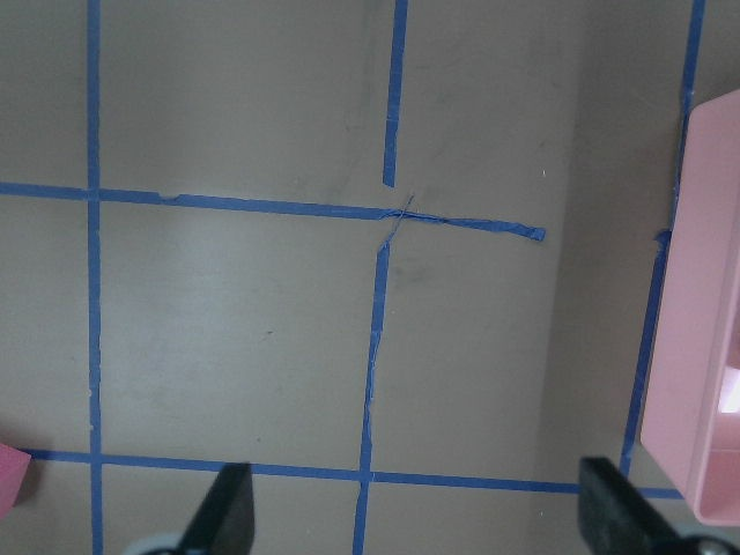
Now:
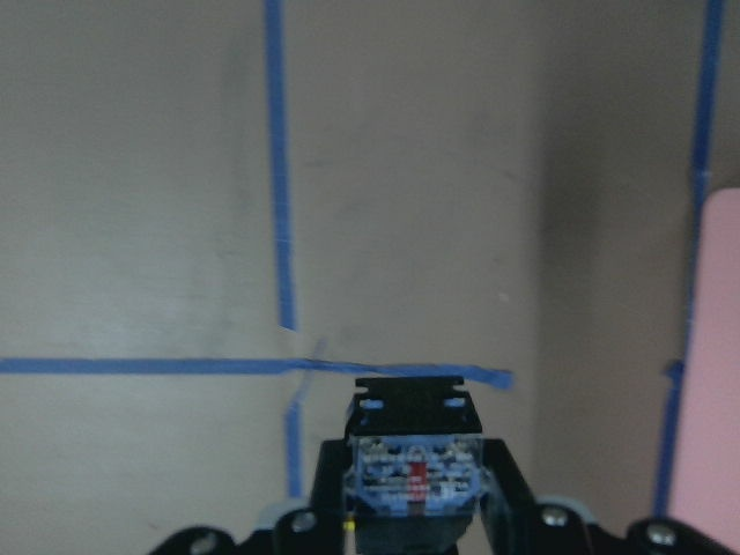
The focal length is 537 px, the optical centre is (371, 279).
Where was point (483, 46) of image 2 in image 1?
out of view
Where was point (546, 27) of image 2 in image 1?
out of view
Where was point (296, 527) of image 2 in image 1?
on the gripper
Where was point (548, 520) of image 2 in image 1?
on the gripper
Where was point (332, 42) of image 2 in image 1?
out of view
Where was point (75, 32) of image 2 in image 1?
out of view
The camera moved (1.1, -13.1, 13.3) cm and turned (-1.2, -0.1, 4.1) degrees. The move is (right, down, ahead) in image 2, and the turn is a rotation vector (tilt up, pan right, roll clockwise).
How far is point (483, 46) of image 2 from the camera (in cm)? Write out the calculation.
Match in image 1: out of view, so can't triangulate
Depth ≈ 27.8 cm
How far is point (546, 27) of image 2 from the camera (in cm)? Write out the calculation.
Match in image 1: out of view, so can't triangulate
Depth ≈ 27.7 cm
